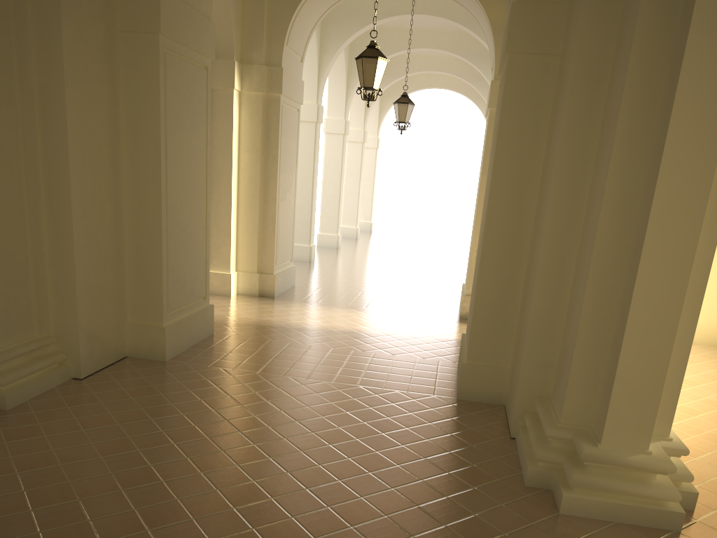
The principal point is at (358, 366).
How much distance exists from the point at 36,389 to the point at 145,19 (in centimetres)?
396

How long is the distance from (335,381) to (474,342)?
1.67m

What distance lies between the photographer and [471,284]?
11051 millimetres

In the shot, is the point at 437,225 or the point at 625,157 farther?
the point at 437,225

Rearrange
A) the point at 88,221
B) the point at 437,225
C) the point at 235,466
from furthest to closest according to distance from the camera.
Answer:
the point at 437,225 → the point at 88,221 → the point at 235,466

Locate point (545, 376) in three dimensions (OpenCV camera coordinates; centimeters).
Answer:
(175, 9, 575)

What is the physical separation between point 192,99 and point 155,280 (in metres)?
2.25

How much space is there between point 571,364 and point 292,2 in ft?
28.0

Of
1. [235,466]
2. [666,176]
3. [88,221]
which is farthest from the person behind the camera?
[88,221]

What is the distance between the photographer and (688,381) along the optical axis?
27.6ft

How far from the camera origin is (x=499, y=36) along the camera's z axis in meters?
9.88

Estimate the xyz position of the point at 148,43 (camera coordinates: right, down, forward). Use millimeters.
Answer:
(-2217, -3403, 6462)

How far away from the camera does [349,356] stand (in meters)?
8.23

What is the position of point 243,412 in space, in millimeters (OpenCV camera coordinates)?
(-1137, 455, 6053)

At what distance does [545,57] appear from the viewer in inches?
232

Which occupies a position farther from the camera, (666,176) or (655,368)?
(655,368)

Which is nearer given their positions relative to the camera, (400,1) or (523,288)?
(523,288)

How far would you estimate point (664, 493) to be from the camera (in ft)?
14.8

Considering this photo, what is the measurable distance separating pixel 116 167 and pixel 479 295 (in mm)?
4222

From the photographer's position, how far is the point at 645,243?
426 centimetres

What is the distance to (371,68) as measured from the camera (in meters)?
8.73

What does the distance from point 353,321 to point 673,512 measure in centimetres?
648

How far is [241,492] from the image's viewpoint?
4.58m
